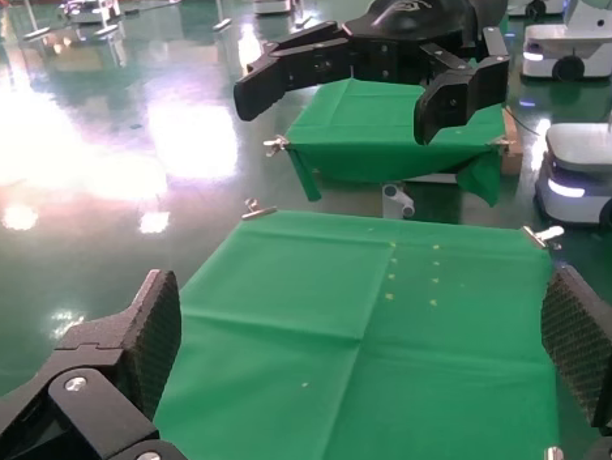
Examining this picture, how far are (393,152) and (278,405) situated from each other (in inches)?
31.47

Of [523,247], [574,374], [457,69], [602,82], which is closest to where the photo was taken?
[574,374]

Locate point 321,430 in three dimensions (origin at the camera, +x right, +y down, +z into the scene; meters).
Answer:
(0.019, 0.243, 0.677)

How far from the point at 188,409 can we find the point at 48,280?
3.714 feet

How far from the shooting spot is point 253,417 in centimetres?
70.2

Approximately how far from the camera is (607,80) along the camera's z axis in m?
3.210

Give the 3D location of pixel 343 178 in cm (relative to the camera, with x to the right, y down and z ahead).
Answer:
(9.5, -12.7, 141.9)

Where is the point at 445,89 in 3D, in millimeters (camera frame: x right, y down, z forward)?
(66, -66, 267)

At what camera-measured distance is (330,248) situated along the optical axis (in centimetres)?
103.7

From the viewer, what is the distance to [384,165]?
4.532ft

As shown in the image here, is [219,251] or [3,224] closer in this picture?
[219,251]

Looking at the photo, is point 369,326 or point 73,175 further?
point 73,175

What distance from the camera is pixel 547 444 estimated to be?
2.075 feet

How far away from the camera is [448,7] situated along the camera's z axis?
1.029 ft

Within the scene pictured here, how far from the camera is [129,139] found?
8.562 feet

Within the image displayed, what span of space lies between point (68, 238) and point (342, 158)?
3.316 feet

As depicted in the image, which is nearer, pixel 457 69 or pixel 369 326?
pixel 457 69

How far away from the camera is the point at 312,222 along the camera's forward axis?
1.115m

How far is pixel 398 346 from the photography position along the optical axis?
2.603 feet

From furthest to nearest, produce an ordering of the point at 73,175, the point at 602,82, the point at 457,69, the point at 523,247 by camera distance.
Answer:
the point at 602,82, the point at 73,175, the point at 523,247, the point at 457,69

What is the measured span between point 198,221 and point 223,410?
50.61 inches

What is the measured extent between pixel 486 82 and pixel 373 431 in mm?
495

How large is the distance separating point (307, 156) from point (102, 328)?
129.6 cm
